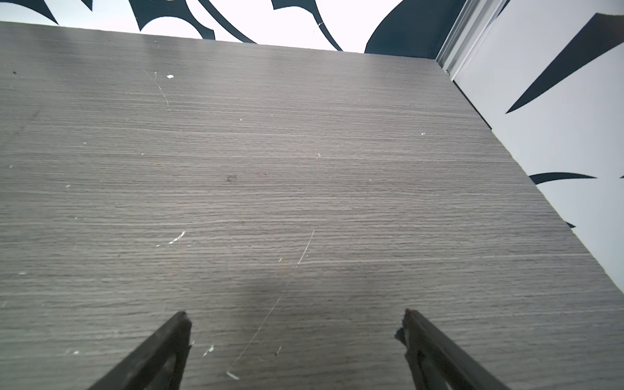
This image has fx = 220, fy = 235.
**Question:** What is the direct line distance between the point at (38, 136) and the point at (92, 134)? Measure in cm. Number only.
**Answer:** 4.3

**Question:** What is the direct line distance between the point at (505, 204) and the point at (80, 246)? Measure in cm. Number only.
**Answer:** 34.9

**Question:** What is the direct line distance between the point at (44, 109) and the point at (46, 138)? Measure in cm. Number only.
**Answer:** 4.8

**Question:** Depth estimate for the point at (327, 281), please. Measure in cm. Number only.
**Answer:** 15.0

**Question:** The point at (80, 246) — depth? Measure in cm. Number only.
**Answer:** 14.8

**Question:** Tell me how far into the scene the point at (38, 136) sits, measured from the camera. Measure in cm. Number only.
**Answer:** 19.9

